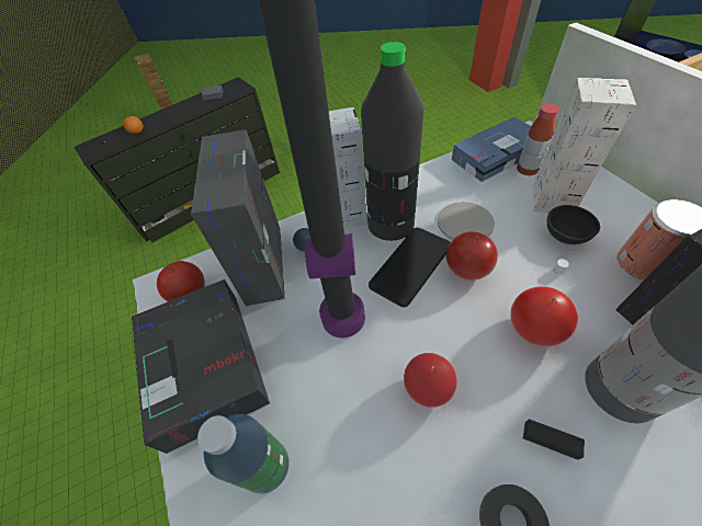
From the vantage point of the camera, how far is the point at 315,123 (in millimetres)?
310

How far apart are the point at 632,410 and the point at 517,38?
254.2cm

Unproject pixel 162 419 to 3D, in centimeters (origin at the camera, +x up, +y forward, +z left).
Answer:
(-19.2, 44.8, 23.0)

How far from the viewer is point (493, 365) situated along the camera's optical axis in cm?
51.3

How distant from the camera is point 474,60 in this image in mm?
2496

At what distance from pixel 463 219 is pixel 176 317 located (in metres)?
0.512

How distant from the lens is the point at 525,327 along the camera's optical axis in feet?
1.605

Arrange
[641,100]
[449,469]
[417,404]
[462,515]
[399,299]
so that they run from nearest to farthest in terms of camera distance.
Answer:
[462,515], [449,469], [417,404], [399,299], [641,100]

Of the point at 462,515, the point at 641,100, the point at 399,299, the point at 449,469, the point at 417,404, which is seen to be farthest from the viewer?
the point at 641,100

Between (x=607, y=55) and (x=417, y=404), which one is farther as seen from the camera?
(x=607, y=55)

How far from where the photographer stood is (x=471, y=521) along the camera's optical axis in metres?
0.408

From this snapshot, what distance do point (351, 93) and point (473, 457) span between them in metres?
2.638

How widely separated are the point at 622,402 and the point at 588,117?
0.387m

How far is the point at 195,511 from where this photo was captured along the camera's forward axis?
435mm

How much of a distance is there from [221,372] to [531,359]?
1.394ft

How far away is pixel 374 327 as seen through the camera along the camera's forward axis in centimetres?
56.3

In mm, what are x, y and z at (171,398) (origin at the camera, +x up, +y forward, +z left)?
(-172, 463, 227)

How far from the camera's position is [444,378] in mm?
448

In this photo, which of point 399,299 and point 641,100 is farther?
point 641,100

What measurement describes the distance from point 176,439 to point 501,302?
19.51 inches

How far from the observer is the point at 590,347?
0.517 metres

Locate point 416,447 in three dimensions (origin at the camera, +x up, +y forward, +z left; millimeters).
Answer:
(-231, 457, -82)
